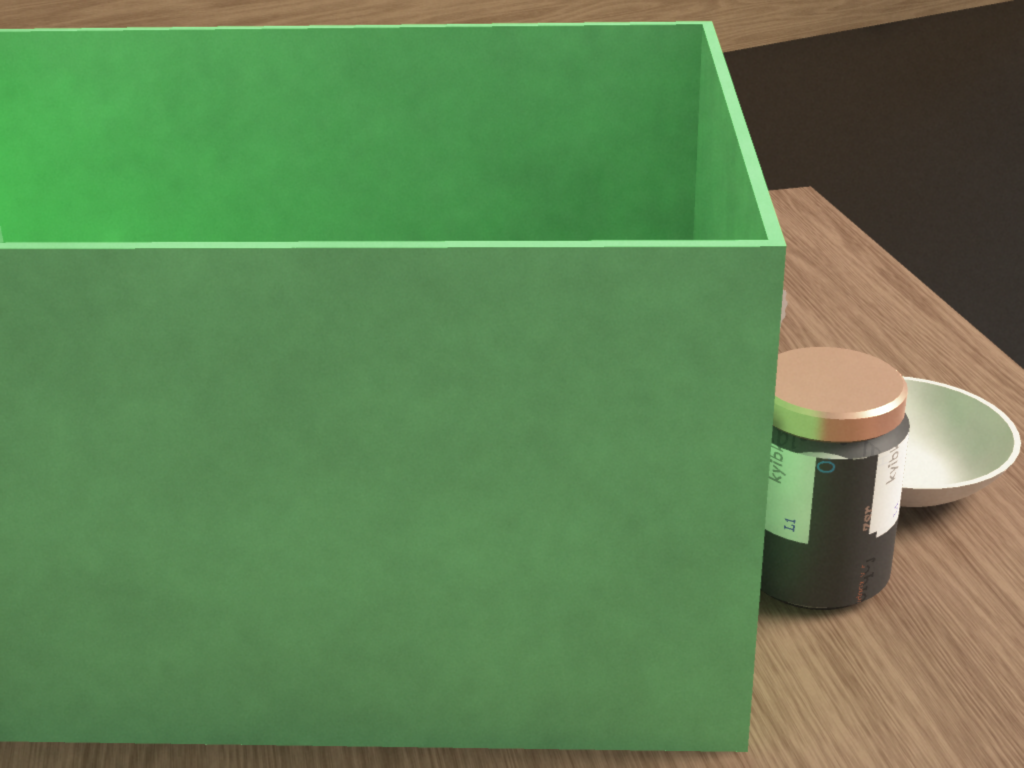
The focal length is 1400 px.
How far back from the lens is the jar located at column 833, row 477?
Answer: 606 mm
How far is the spot at column 426, row 500 from where the picture was taken?
Answer: 516 mm
What depth would a depth sensor at the camera report for the spot at column 34, row 547?
Answer: 534 mm
Compute the depth of the spot at column 614, row 9 in camera coordinates.
Answer: 4435 mm
How much distance lies between the jar located at column 833, row 477 and the spot at column 614, row 9, point to point?
Answer: 4024 mm
I want to know how far the spot at column 733, row 693 is from the camera.
Answer: 552 mm
